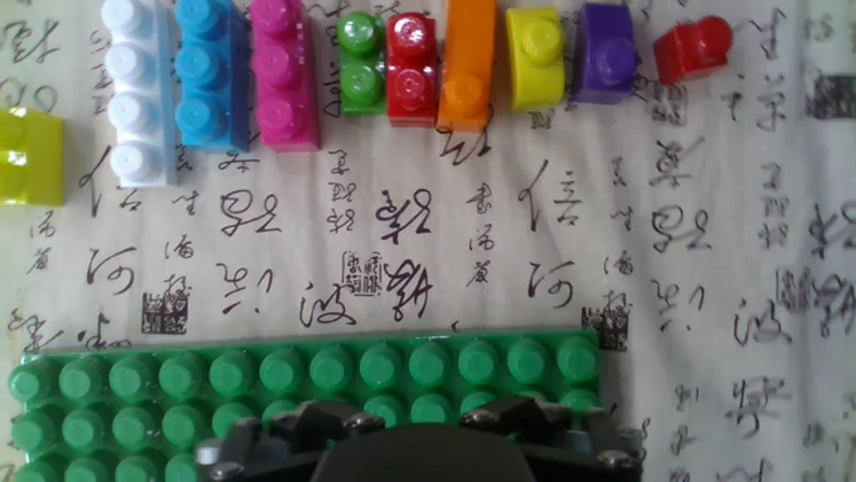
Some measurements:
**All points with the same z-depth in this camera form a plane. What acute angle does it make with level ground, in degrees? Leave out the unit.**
0

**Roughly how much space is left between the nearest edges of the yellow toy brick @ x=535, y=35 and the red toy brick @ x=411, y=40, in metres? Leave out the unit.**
0.048

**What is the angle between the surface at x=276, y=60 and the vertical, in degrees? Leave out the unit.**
85

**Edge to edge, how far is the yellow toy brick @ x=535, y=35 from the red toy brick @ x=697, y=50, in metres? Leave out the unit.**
0.071

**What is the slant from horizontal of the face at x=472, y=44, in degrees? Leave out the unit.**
14

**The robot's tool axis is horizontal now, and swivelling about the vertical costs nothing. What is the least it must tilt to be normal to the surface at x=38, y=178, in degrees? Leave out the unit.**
9

